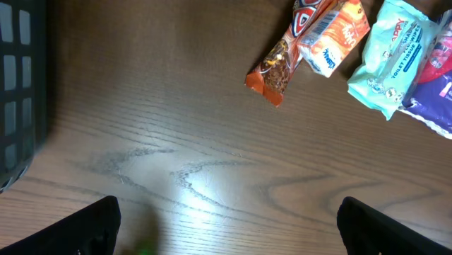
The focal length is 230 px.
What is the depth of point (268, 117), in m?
0.293
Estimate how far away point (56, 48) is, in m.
0.241
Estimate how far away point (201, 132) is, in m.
0.285
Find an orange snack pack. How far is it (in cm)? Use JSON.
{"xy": [335, 34], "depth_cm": 23.6}
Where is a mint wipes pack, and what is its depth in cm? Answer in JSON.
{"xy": [404, 31], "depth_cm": 24.9}
